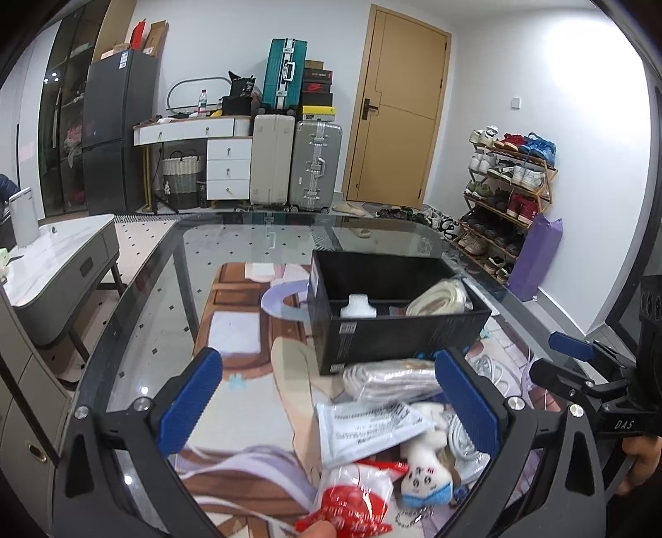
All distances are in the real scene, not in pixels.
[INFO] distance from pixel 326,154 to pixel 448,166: 1.3 m
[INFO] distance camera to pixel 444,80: 1.9 m
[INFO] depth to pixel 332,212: 2.1 m
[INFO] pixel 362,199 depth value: 2.5 m
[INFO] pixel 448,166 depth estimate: 2.2 m
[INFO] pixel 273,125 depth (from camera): 1.6 m
